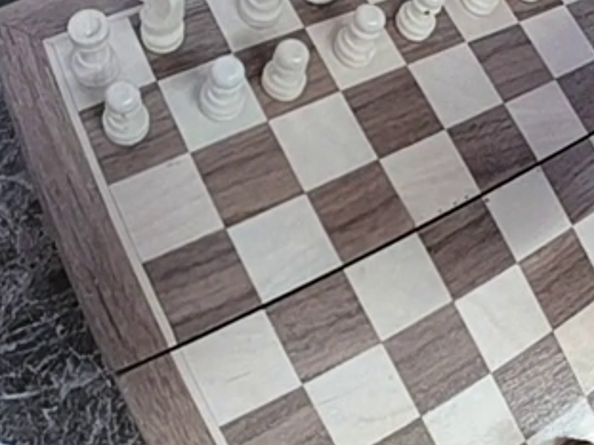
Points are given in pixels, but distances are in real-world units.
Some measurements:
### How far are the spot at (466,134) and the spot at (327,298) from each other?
The estimated distance from the spot at (327,298) to the spot at (466,134) is 8.5 centimetres.

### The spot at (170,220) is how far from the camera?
The spot at (170,220) has a depth from the camera of 21.8 centimetres.

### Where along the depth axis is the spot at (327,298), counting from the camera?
The distance from the camera to the spot at (327,298) comes out to 22.1 centimetres.

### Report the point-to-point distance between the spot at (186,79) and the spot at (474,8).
Between the spot at (186,79) and the spot at (474,8), the distance is 12.5 centimetres.

